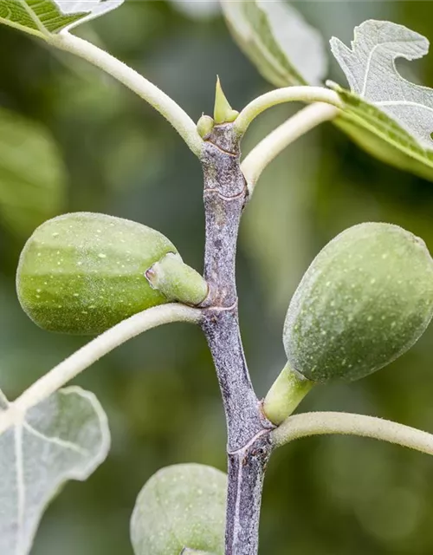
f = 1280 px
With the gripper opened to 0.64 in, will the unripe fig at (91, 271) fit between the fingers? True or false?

False.

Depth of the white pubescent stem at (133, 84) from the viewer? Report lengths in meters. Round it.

0.31

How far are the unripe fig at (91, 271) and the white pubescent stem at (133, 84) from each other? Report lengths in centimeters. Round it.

5

